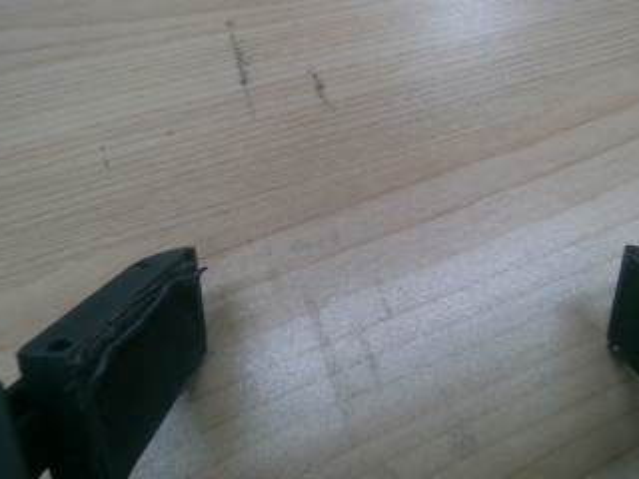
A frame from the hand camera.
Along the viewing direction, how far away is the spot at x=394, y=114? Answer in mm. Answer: Estimated at 124 mm.
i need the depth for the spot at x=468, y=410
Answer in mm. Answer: I'd say 89 mm.
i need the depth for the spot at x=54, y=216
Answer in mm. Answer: Maybe 120 mm.
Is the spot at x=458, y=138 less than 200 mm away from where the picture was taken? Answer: yep
